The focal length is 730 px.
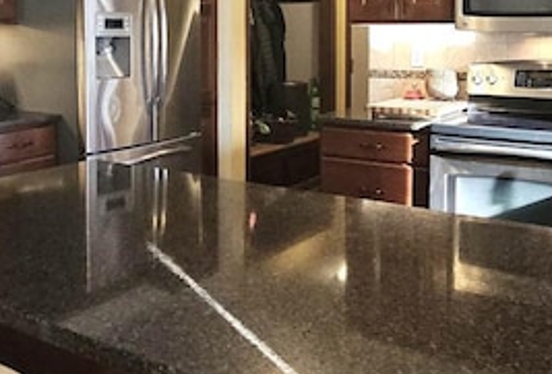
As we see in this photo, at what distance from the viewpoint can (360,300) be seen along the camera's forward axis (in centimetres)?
106

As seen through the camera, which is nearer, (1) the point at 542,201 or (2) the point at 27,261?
(2) the point at 27,261

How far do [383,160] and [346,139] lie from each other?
0.21 meters

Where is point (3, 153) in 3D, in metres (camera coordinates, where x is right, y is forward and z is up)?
(-1.28, 3.39, 0.16)

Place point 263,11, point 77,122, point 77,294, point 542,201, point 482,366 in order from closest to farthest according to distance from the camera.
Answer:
point 482,366 → point 77,294 → point 542,201 → point 77,122 → point 263,11

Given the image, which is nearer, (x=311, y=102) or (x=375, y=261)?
(x=375, y=261)

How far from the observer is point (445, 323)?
38.9 inches

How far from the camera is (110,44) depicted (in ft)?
11.9

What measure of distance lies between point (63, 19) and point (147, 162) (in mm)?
889

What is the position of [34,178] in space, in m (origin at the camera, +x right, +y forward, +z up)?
(-0.63, 1.88, 0.02)

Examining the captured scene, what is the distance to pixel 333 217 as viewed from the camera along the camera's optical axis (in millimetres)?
1523

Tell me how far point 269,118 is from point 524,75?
94.9 inches

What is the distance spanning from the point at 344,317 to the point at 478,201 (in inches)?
90.1

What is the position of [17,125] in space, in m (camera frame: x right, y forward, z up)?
(-1.22, 3.41, 0.30)

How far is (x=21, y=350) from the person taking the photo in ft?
4.36

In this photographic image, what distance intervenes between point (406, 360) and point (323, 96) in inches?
193

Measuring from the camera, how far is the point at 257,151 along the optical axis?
195 inches

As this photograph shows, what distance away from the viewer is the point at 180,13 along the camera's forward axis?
405 cm

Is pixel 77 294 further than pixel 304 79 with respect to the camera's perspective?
No

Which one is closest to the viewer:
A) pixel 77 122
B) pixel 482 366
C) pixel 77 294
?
pixel 482 366

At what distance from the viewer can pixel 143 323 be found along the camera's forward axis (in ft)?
3.21

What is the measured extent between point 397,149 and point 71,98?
1.59 metres

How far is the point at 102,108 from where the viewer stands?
3614mm
